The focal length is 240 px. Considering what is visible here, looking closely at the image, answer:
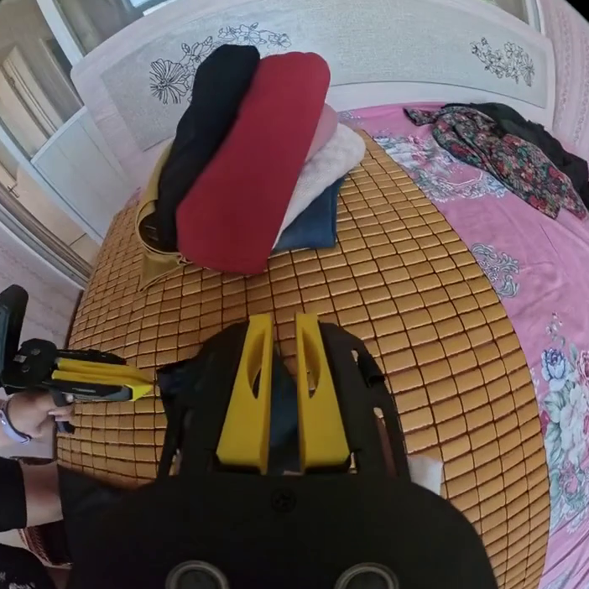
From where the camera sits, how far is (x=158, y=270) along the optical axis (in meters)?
0.438

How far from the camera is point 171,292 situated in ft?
1.334

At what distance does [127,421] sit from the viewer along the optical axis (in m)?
0.280

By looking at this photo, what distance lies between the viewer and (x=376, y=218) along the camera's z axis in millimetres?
404

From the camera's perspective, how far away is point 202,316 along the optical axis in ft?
1.198

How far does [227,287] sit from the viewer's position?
15.20 inches

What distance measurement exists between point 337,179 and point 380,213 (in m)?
0.100

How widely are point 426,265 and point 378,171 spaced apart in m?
0.275

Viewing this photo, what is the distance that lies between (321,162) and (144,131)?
2.059 ft

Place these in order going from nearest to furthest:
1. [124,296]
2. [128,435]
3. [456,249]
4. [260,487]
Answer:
[260,487] < [128,435] < [456,249] < [124,296]

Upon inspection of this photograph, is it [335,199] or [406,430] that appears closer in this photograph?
[406,430]

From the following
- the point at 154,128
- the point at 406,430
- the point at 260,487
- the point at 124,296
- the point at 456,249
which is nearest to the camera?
the point at 260,487

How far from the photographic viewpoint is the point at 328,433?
0.061m

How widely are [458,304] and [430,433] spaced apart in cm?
18.1

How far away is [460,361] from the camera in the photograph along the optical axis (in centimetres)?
24.7

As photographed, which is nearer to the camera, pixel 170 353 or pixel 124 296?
pixel 170 353

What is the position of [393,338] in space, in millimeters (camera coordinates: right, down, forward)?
(129, 55, 287)

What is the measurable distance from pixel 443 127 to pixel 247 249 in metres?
0.677

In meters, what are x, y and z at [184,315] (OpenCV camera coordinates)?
(-0.189, 0.033, 0.374)

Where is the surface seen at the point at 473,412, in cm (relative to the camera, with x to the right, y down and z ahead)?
(21.5, 13.3, 20.9)

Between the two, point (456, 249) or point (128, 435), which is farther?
point (456, 249)

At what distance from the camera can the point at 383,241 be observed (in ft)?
1.232

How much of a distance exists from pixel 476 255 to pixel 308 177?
0.310 metres
